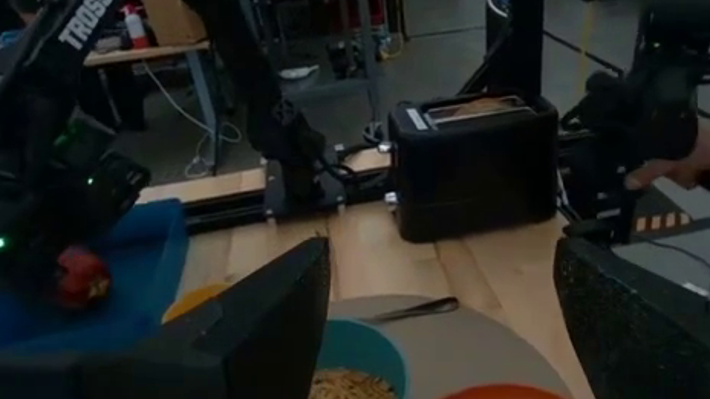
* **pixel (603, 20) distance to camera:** 466 cm.
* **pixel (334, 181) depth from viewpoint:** 81 cm.
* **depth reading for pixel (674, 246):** 184 cm.
